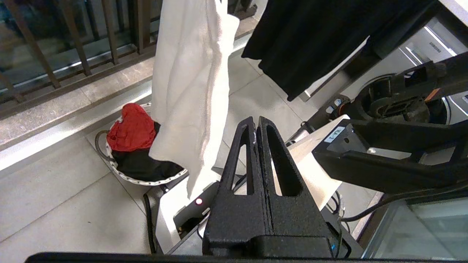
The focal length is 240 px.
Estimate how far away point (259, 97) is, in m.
1.579
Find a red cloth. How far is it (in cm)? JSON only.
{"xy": [132, 132], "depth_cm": 93.1}
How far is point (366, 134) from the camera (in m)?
0.318
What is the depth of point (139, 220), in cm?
111.0
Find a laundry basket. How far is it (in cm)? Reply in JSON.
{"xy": [176, 176], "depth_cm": 95.5}
